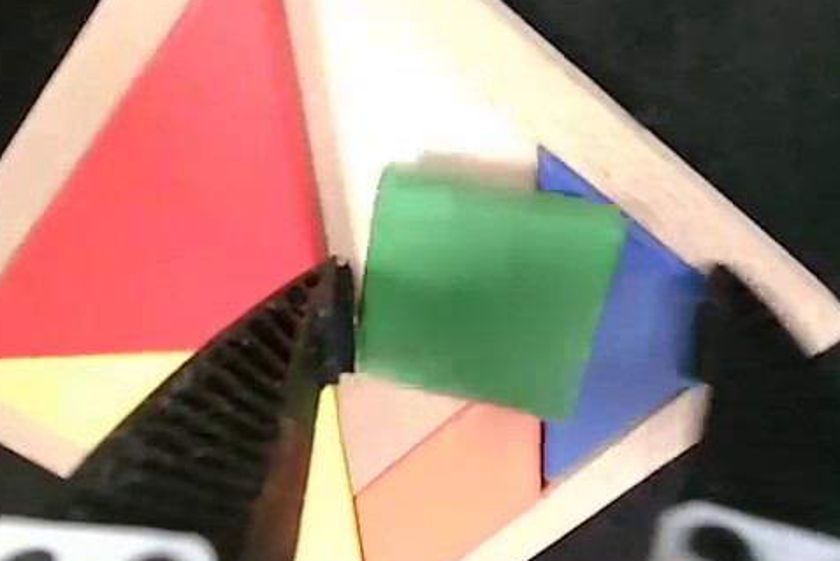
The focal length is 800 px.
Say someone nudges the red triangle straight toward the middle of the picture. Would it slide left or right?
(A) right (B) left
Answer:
A
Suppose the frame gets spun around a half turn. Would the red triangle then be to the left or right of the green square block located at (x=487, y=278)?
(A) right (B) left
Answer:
A
